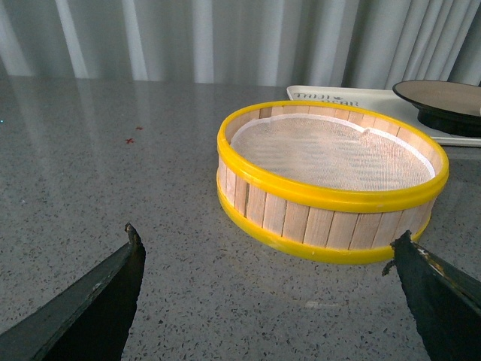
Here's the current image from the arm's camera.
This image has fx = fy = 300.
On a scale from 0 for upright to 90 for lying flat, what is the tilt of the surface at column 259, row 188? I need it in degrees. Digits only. 3
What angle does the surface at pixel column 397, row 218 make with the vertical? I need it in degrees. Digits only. 1
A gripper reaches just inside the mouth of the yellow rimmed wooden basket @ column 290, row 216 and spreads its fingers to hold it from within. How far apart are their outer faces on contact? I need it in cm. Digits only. 20.9
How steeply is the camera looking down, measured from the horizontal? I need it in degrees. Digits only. 30
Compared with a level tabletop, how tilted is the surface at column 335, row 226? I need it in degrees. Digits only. 87
